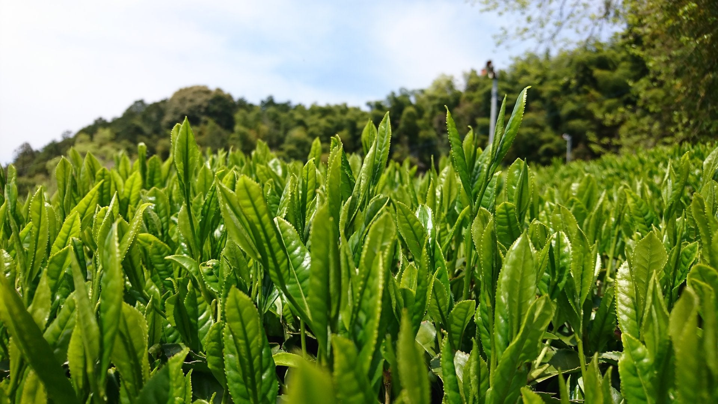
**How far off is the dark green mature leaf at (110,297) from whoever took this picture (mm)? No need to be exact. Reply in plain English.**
Maybe 204 millimeters.

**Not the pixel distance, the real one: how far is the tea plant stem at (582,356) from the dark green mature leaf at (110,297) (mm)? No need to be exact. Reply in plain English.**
Close to 185 millimeters.

